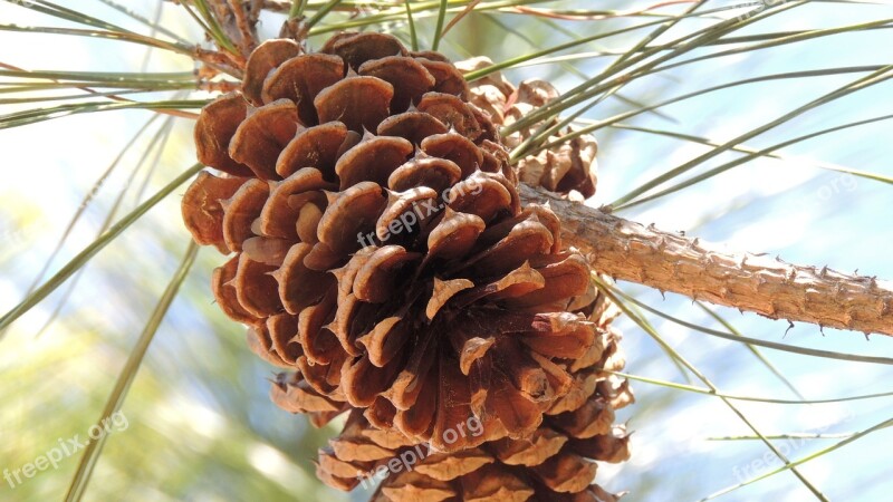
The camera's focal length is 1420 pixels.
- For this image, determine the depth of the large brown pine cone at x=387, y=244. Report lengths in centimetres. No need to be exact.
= 26
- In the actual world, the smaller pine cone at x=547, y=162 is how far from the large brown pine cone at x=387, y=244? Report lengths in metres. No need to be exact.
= 0.06
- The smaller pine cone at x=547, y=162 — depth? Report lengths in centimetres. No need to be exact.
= 30
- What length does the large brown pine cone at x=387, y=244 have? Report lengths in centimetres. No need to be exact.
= 9
